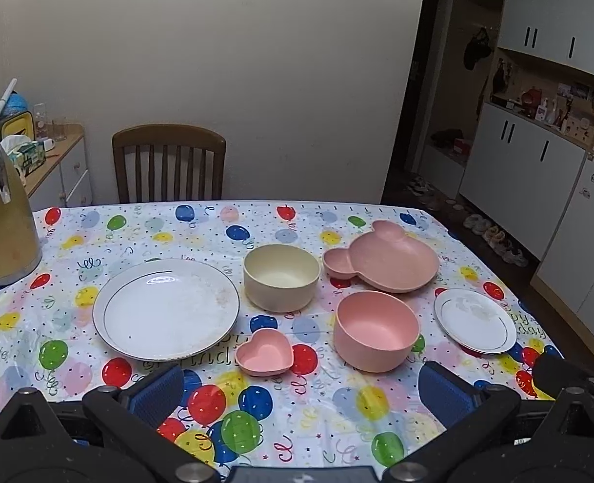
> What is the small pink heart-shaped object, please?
A small dish.
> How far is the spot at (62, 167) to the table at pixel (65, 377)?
Approx. 864 millimeters.
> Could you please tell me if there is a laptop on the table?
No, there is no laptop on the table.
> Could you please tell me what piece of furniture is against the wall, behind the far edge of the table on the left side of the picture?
A wooden chair.
